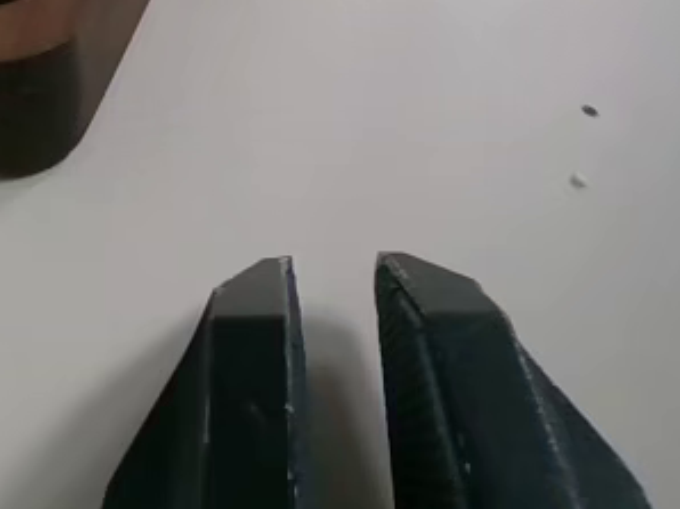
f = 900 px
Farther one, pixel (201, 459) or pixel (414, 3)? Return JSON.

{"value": "pixel (414, 3)"}

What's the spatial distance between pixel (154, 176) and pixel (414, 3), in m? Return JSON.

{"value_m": 0.06}

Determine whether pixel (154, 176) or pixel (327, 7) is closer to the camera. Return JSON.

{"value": "pixel (154, 176)"}

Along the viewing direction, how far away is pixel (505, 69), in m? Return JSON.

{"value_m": 0.14}

